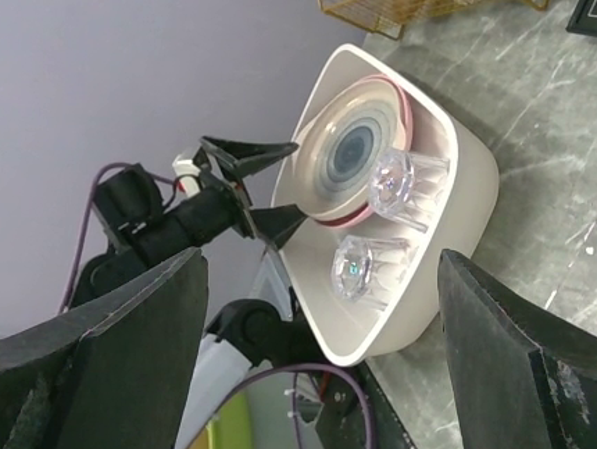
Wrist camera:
- What depth does the camera see point (385, 412) at?
[A] 41.2 cm
[B] 58.8 cm
[C] 83.8 cm
- B
- Is the distance from the camera to point (447, 426) smaller than the distance from the camera to point (408, 66)?
[A] No
[B] Yes
- B
- What is the depth value of point (464, 364)?
[A] 11.6 cm
[B] 7.4 cm
- A
- Does point (414, 136) lie beyond 100 cm of the camera?
[A] Yes
[B] No
- B
- Camera-to-point (221, 366) range?
[A] 29.5 cm
[B] 134.5 cm
[C] 13.8 cm
[D] 63.0 cm
- D
- Now find how far point (447, 426) is from point (385, 412).
[A] 9.9 cm
[B] 21.0 cm
- A
